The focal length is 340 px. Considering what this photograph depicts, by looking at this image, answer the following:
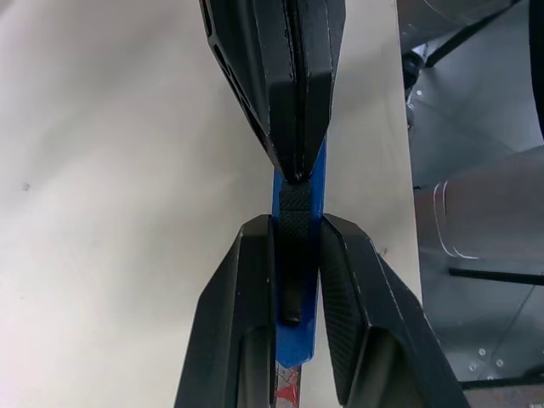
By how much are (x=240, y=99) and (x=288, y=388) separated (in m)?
0.080

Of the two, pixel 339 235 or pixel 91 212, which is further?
pixel 91 212

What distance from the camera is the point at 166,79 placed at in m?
0.121

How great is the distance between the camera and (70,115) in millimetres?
128

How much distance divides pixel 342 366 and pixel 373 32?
10.6 cm

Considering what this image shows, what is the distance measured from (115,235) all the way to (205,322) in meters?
0.071

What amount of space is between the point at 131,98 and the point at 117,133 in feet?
0.046

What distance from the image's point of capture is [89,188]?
122 millimetres

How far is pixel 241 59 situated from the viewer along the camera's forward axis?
2.83 inches

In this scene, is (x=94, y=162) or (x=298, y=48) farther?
(x=94, y=162)

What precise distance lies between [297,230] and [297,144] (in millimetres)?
25

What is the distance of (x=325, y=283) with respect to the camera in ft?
0.282

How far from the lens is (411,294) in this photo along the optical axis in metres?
0.065

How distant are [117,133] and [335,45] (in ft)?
0.283

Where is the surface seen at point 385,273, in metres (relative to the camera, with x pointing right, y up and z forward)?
(0.023, -0.014, 0.068)

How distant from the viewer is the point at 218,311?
64 millimetres

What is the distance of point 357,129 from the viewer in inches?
4.32

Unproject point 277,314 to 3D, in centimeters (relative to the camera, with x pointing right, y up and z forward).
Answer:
(0.2, -3.0, 9.1)

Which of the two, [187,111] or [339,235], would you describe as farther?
[187,111]

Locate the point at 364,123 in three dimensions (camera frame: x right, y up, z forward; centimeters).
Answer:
(3.1, 2.7, 11.0)

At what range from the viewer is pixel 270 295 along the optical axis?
64 millimetres
